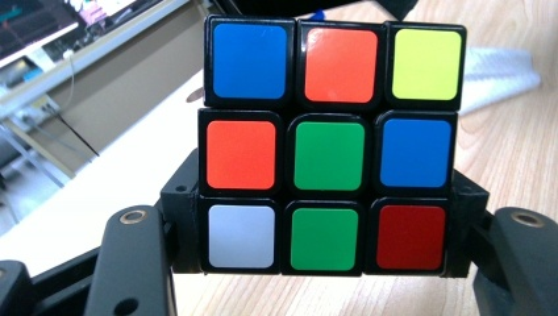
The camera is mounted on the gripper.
**In this image, is the spot at pixel (65, 236) over 6.6 inches away from the camera?**
yep

**In this image, is the spot at pixel (66, 30) over 90 inches away from the camera?**
nope

**In this image, is the spot at pixel (216, 245) over 3.8 inches away from the camera?**
nope

**In this image, is the spot at pixel (257, 219) over 1 inch away from the camera?**
yep

